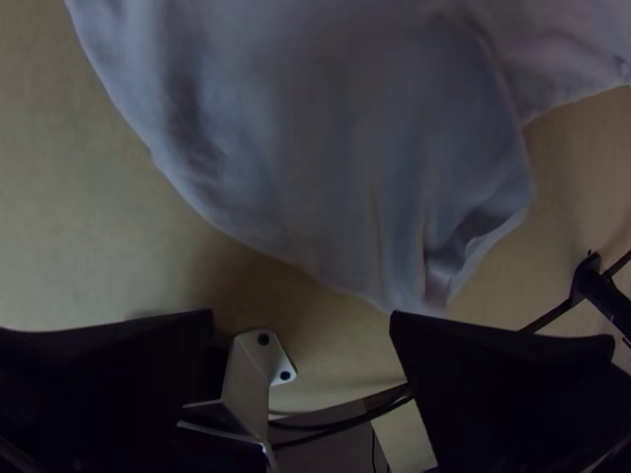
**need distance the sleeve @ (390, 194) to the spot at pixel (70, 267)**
approx. 0.214 m

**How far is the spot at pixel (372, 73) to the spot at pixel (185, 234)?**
approx. 0.133 m

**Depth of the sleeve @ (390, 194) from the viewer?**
approx. 0.160 m

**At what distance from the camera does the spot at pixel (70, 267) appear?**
approx. 0.158 m

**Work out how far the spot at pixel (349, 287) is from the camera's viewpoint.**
approx. 0.182 m

